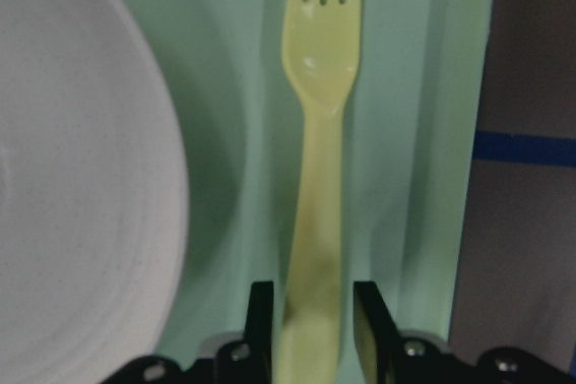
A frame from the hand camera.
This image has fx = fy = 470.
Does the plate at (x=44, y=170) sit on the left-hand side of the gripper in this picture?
Yes.
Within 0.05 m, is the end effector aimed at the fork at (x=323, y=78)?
No.
